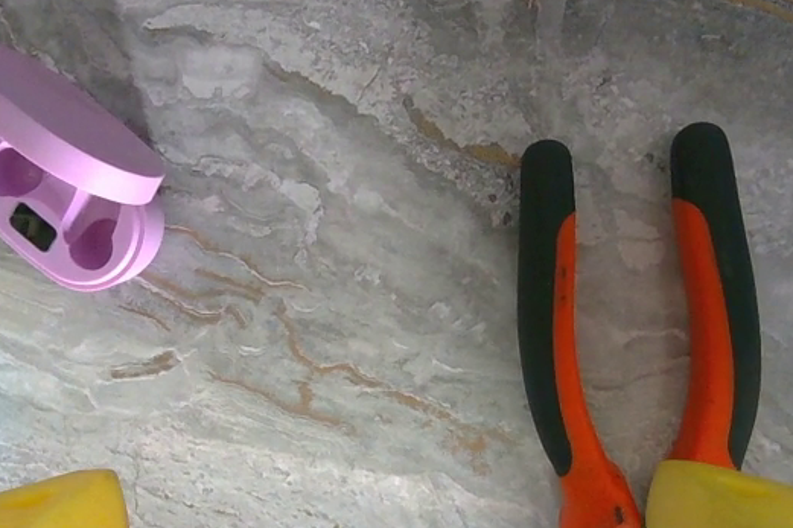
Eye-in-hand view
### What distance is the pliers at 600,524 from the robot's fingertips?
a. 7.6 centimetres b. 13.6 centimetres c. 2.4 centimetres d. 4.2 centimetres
a

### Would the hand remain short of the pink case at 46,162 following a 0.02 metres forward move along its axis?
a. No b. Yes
b

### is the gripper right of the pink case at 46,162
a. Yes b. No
a

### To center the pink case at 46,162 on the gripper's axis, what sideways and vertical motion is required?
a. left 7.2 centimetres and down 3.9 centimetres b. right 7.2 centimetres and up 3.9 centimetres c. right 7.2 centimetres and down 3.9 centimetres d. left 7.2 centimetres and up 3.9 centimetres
d

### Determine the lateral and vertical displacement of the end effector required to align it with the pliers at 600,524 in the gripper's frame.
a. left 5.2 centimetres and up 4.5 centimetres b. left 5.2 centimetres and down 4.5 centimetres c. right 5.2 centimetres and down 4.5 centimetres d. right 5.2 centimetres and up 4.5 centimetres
c

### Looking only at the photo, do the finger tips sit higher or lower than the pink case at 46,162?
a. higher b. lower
b

